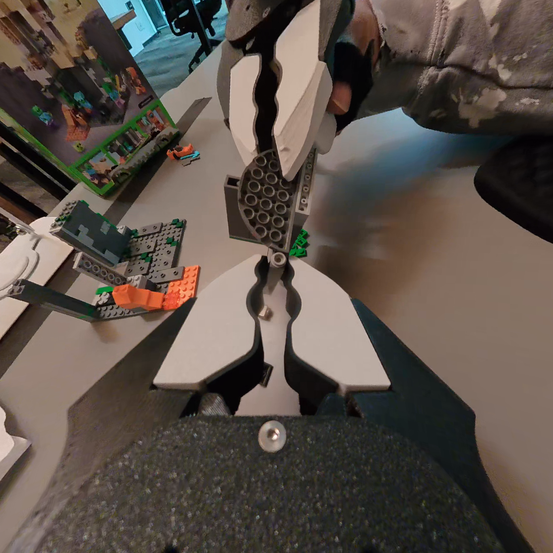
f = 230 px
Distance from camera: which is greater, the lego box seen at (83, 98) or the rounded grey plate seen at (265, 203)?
the lego box
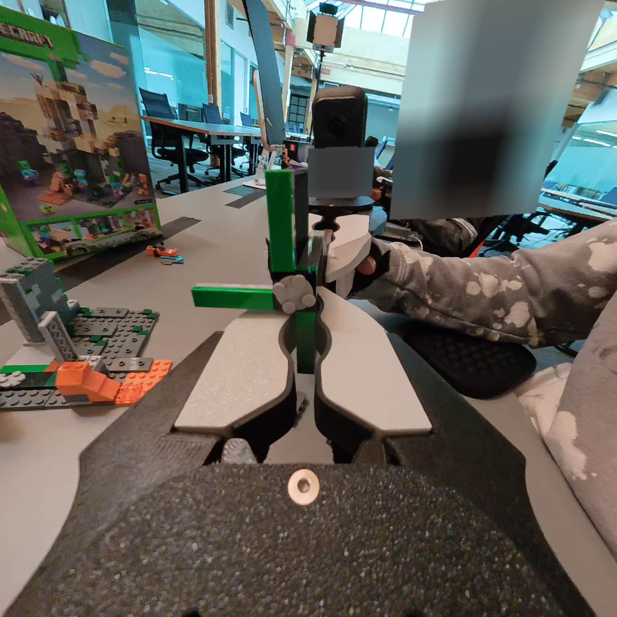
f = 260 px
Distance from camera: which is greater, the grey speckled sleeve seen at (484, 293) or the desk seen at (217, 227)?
the desk
